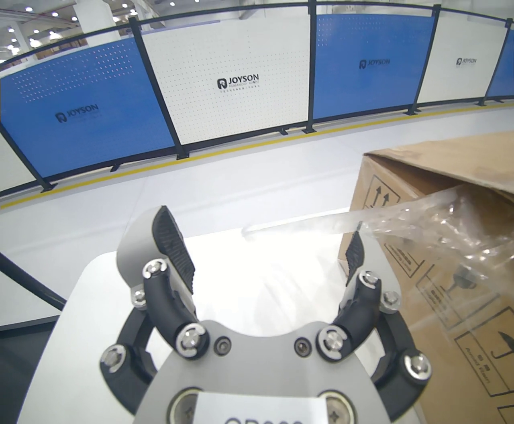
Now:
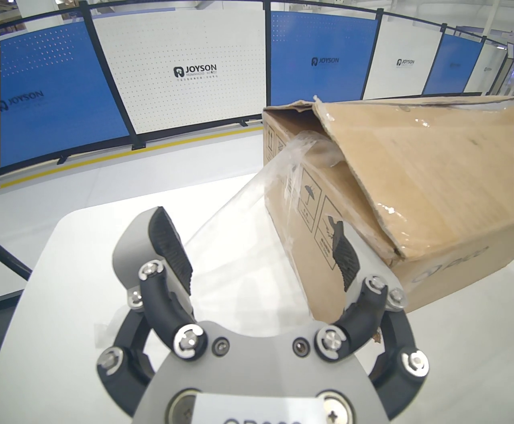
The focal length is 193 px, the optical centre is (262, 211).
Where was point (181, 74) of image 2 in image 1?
[224, 86]
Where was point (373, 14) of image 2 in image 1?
[428, 11]
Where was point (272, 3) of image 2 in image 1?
[317, 6]
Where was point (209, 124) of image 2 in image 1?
[250, 134]
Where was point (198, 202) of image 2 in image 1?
[236, 254]
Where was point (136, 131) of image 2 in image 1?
[181, 142]
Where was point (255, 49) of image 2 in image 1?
[299, 55]
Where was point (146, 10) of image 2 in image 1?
[192, 24]
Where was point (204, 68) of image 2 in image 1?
[246, 78]
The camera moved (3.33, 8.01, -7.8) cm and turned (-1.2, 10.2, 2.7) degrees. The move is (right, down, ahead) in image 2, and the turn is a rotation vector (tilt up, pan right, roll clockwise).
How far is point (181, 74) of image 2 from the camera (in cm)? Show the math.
Match in image 1: (224, 86)
Lens distortion: too large to triangulate
Depth by eye ≈ 172.2 cm
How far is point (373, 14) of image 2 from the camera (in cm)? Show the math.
Match in image 1: (428, 11)
Lens distortion: too large to triangulate
Depth by eye ≈ 199.6 cm
